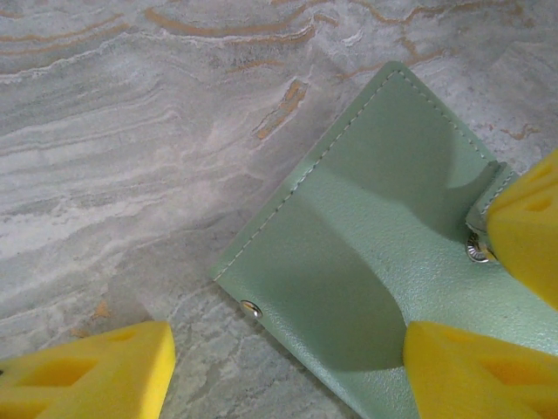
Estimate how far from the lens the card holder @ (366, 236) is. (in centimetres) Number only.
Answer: 9.1
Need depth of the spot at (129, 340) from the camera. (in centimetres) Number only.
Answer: 7.7
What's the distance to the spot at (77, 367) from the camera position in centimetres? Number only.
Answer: 7.1
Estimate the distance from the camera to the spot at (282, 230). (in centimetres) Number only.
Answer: 8.8
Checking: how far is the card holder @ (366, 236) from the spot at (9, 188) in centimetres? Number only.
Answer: 9.6
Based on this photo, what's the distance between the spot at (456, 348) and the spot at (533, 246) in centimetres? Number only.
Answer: 2.6
